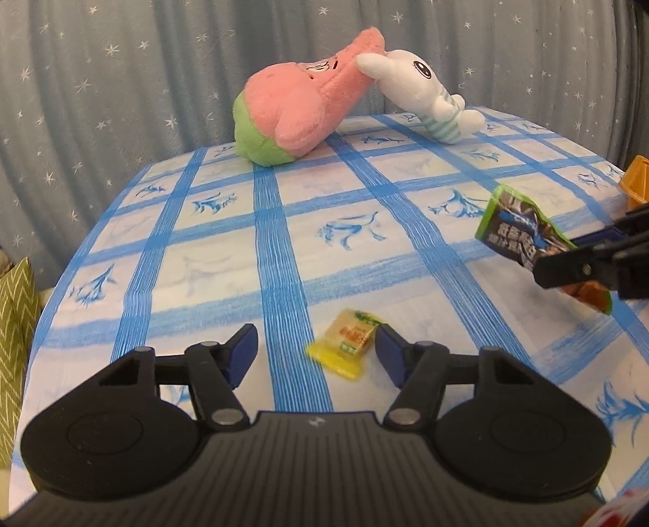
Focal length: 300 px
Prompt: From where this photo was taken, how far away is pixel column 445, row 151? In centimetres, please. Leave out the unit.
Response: 37.1

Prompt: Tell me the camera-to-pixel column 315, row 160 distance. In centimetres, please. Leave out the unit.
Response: 38.1

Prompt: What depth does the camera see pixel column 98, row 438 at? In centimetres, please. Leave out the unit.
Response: 4.2

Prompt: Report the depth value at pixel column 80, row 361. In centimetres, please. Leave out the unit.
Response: 16.4

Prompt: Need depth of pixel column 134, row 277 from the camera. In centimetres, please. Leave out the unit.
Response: 23.3

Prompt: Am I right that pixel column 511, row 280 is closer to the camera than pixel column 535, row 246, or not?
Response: No

